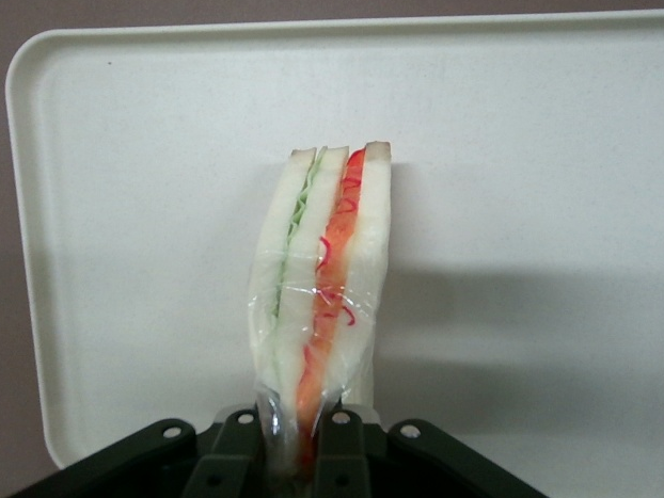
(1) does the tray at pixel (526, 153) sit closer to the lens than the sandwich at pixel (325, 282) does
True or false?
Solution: False
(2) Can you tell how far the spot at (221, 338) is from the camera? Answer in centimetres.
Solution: 24.3
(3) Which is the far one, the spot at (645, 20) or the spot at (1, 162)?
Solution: spot at (1, 162)
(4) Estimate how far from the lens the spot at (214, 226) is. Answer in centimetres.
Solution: 23.4
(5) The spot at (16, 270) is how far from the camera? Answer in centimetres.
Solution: 25.4
